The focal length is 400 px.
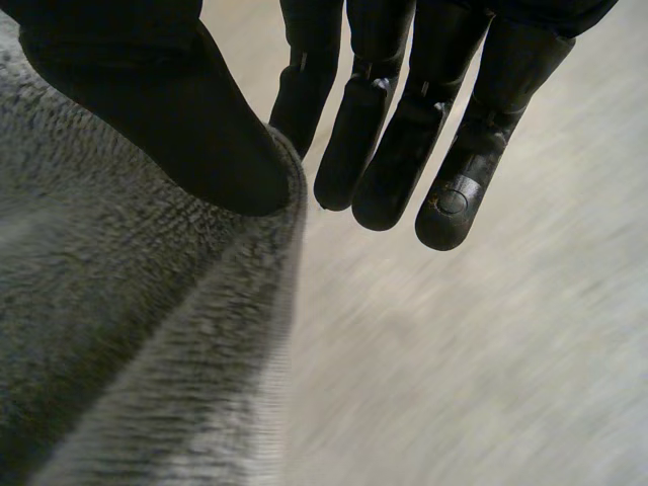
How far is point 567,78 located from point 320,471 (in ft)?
2.48

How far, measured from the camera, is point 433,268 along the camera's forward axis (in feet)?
1.95

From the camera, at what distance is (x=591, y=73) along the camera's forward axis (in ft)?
2.31

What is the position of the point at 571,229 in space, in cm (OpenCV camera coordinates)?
(39.0, -1.6, 61.5)

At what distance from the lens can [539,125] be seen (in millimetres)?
670

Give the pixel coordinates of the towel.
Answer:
(122,334)

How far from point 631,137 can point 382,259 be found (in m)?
0.49

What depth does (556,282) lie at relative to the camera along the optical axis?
1.944ft

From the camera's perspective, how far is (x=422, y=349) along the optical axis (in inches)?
22.19

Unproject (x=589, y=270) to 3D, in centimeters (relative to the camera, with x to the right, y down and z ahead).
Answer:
(40.9, 4.7, 60.0)

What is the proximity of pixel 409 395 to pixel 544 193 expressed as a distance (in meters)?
0.38

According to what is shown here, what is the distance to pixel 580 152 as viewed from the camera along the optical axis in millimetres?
661

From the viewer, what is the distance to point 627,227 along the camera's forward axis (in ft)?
2.04

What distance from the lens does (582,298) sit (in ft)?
1.93

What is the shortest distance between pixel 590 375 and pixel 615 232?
0.23 meters
